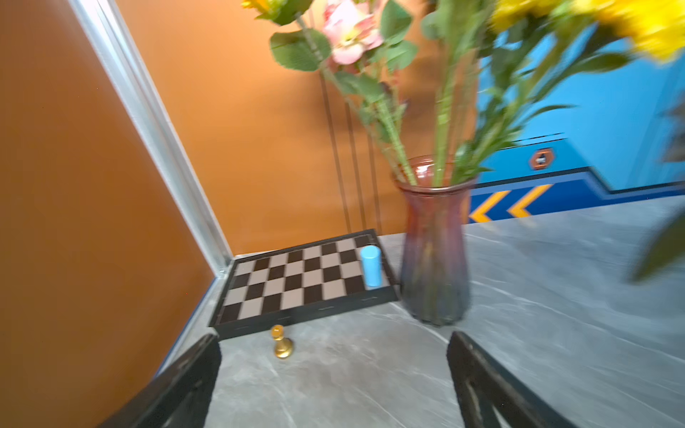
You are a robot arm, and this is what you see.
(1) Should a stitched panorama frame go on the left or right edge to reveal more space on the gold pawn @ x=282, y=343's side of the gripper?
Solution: left
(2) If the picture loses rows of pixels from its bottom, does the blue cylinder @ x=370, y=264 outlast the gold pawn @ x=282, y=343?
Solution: yes
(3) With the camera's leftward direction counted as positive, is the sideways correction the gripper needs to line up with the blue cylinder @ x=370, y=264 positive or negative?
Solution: negative
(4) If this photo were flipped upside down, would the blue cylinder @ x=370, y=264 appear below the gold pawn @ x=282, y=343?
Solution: yes
